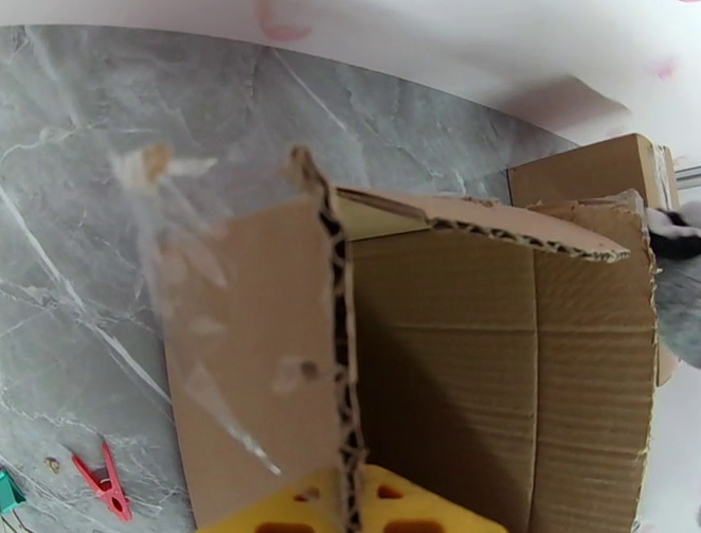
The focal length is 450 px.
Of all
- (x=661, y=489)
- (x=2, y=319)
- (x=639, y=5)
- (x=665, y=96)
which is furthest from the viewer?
(x=661, y=489)

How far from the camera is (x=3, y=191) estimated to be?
0.700ft

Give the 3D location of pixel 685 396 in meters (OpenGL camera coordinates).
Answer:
(0.671, -0.262, -0.661)

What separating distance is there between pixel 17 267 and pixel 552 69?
1.528 feet

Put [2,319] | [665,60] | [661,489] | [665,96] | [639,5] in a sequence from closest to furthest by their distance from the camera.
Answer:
[2,319]
[639,5]
[665,60]
[665,96]
[661,489]

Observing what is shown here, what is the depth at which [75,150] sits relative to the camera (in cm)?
24.2

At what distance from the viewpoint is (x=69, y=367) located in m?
0.23

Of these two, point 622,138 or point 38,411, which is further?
point 622,138

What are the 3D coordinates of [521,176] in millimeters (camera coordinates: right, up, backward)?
(183, 96, -447)

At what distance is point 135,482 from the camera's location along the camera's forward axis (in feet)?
0.80

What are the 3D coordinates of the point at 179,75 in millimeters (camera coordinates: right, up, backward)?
(-124, 137, -283)

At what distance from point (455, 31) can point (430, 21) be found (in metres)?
0.03

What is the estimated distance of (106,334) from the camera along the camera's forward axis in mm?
248

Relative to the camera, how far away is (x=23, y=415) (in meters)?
0.21

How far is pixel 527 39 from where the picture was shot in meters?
0.32

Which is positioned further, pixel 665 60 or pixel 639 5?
pixel 665 60

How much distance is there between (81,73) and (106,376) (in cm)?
20.6

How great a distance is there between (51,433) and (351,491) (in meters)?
0.26

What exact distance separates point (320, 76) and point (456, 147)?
0.16 m

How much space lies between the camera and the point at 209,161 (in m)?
0.29

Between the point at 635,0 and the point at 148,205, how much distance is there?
1.269ft

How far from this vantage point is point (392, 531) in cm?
6.8

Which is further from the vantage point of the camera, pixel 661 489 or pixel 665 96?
pixel 661 489
